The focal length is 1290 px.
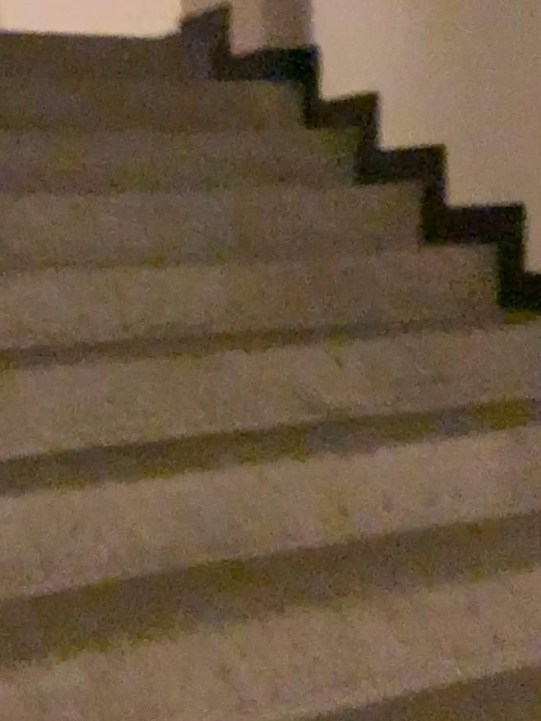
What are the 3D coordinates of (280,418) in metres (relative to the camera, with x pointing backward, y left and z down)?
(-2.42, -0.02, 0.11)

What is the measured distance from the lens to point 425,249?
121 inches

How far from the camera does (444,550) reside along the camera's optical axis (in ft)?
7.22

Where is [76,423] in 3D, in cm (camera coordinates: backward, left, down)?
(-226, 34, 11)

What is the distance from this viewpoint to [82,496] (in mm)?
2056

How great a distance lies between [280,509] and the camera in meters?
2.12

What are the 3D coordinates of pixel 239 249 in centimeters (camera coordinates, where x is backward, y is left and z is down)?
(-297, 7, -26)

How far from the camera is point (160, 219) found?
3.03 meters

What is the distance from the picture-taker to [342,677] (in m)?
1.86

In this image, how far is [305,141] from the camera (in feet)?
11.9

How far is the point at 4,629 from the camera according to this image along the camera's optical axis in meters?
1.81

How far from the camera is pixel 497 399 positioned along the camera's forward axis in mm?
2619
